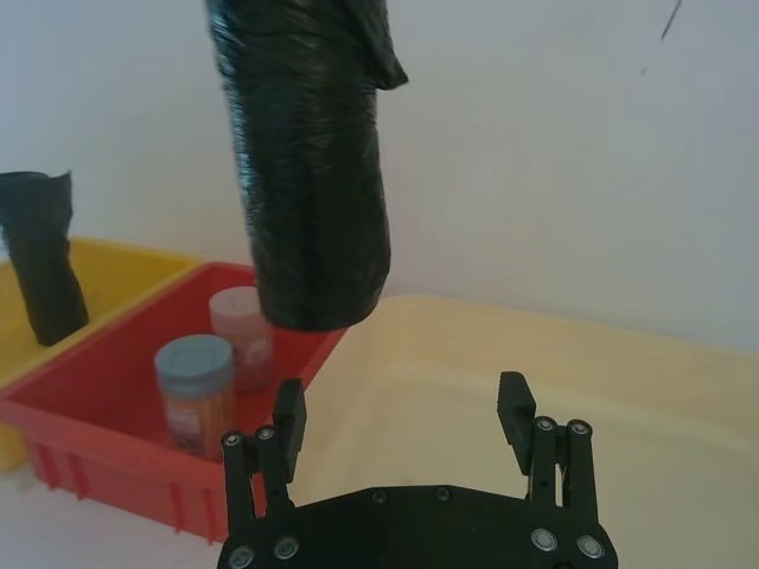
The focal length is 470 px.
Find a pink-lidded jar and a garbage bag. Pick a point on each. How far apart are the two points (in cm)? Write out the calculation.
Pink-lidded jar: pixel (238, 320), depth: about 37.5 cm
Garbage bag: pixel (36, 200), depth: about 38.1 cm
Offset across the image: about 19.7 cm
Depth offset = 38.1 - 37.5 = 0.6 cm
Total distance = sqrt(offset across the image^2 + depth offset^2) = sqrt(19.7^2 + 0.6^2) = 19.7 cm
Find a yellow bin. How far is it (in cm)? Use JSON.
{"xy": [120, 275], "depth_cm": 51.5}
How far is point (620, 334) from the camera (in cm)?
40.8
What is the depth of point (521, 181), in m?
0.437
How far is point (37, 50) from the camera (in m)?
0.512
